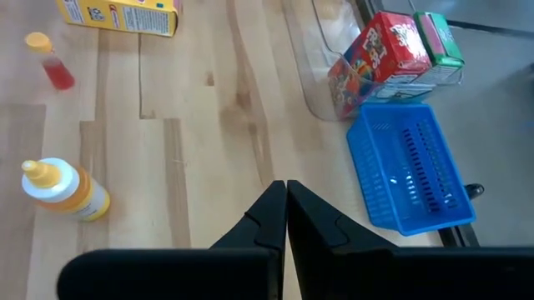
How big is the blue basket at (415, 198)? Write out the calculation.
Physical size ≈ 15.4 cm
Edges: (390, 104), (426, 231)
Apparent size = √((426 - 390)² + (231 - 104)²) = 132 px
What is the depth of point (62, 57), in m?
0.299
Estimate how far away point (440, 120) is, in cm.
169.9
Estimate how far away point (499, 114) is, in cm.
190.0
